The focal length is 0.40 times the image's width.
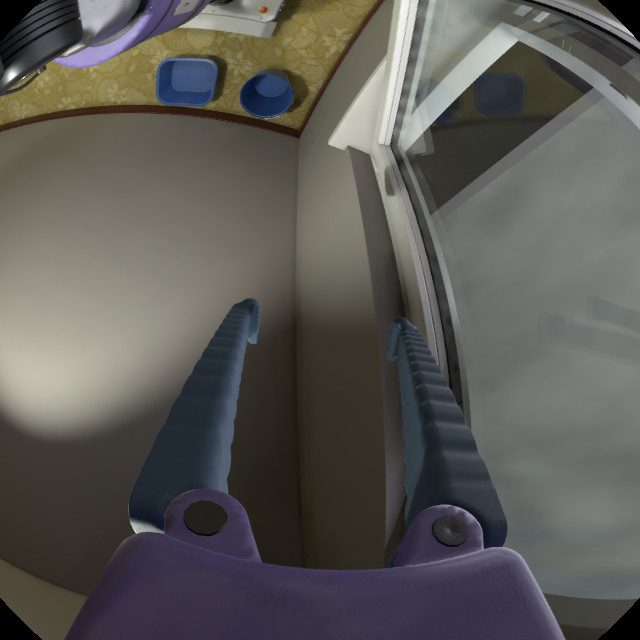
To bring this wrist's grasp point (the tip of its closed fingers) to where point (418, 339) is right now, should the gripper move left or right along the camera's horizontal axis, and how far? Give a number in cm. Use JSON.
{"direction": "right", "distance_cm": 8.9}

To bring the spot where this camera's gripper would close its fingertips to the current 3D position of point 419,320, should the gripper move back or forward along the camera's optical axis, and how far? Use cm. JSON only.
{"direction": "forward", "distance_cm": 15.5}

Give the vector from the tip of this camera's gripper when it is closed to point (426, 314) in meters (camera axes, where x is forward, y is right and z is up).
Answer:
(0.140, 0.191, 0.019)

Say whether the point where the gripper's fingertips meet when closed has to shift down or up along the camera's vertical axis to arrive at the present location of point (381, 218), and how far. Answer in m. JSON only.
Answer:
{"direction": "up", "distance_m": 0.281}

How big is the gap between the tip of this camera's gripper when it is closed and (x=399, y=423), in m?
0.296

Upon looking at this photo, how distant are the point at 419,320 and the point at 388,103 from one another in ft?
1.838

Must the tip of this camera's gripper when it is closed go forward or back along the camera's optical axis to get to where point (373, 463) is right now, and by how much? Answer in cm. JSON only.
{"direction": "forward", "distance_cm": 15.1}

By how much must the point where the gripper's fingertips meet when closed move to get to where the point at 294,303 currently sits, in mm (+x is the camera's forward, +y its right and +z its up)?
(689, -105, 73)

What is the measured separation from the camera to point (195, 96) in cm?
97.0

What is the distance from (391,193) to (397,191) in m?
0.021

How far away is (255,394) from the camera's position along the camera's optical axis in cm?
82.2

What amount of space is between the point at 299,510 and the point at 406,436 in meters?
0.887

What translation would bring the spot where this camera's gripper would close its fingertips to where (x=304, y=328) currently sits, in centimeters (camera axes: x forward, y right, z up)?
(57.9, -5.9, -2.0)

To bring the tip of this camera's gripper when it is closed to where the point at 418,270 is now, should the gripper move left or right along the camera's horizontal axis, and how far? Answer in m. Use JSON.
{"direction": "right", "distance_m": 0.189}

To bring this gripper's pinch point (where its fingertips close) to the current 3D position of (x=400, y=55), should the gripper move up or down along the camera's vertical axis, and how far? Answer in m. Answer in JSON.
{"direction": "up", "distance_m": 0.615}

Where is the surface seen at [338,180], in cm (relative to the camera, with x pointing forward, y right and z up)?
(74.9, 6.1, 45.6)

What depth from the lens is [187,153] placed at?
989 mm

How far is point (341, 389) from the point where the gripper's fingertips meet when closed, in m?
0.349

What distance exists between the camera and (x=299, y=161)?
1.258 m

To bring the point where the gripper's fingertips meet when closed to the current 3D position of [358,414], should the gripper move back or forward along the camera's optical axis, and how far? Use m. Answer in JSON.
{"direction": "forward", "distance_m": 0.226}
